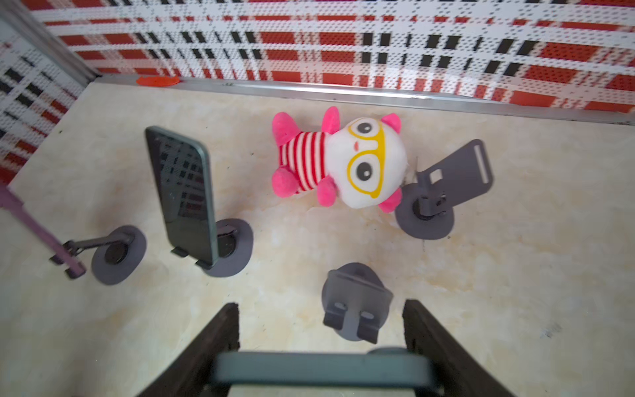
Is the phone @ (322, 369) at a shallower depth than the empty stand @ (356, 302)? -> Yes.
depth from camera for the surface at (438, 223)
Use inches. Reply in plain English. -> The distance between the lens and the surface at (438, 223) is 12.4 inches.
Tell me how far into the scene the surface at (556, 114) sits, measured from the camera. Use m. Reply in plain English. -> Along the camera's viewing axis, the surface at (556, 114) is 0.387 meters out.
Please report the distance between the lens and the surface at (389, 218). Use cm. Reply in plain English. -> Along the camera's viewing axis, the surface at (389, 218) is 32.8 centimeters out.
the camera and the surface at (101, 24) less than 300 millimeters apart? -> No.
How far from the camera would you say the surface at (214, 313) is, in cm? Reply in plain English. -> The z-distance from the camera to the surface at (214, 313) is 30.0 centimeters.
